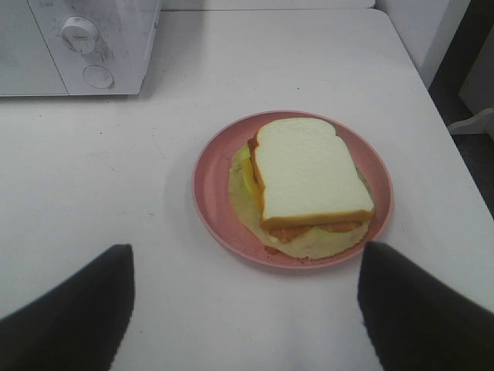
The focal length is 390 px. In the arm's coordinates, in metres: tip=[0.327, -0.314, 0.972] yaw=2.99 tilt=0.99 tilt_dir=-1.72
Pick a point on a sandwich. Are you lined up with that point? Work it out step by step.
Sandwich: at (309, 174)
Spot straight below the gripper: below the picture
Error right in the picture: about 0.068 m
Error up in the picture: about 0.176 m
Picture right, in the arm's axes = (cos(yaw), sin(yaw)) = (cos(2.99), sin(2.99)) = (-0.989, 0.151)
Picture up, in the arm's axes = (-sin(yaw), cos(yaw)) = (-0.151, -0.989)
Move = error right * picture right + error up * picture up = 0.068 * (-0.989, 0.151) + 0.176 * (-0.151, -0.989) = (-0.094, -0.164) m
New position = tip + move = (0.327, -0.314) + (-0.094, -0.164) = (0.233, -0.478) m
Length of the move = sqrt((-0.094)^2 + (-0.164)^2) = 0.189 m
Lined up (within 0.02 m)? 0.189 >= 0.02, so no
